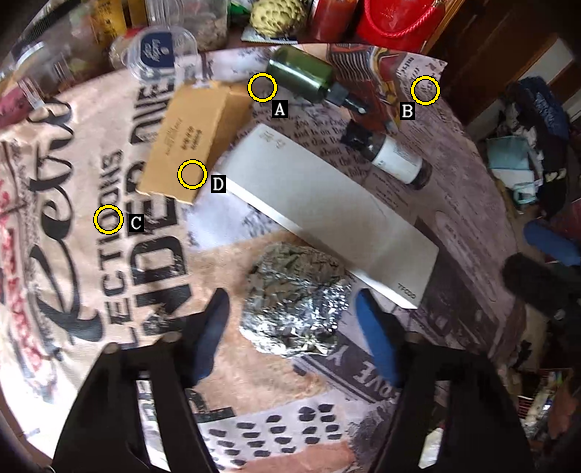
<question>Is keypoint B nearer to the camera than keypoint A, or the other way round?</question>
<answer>keypoint A</answer>
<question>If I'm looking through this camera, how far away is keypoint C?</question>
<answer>approx. 12.2 cm</answer>
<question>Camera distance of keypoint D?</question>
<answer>approx. 11.2 cm</answer>
